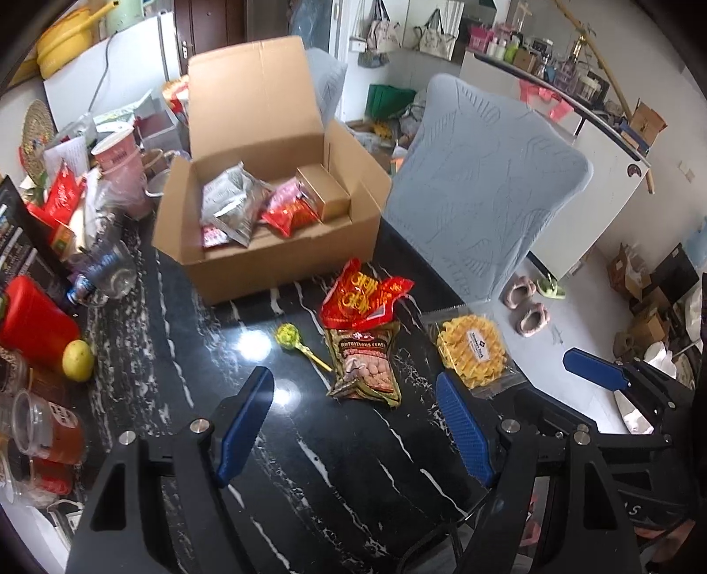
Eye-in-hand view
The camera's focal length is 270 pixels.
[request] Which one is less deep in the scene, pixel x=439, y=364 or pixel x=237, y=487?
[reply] pixel x=237, y=487
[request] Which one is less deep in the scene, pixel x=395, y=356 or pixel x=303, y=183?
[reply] pixel x=395, y=356
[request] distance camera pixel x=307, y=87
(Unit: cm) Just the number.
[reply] 37.1
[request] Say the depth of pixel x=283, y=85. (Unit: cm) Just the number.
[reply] 35.7
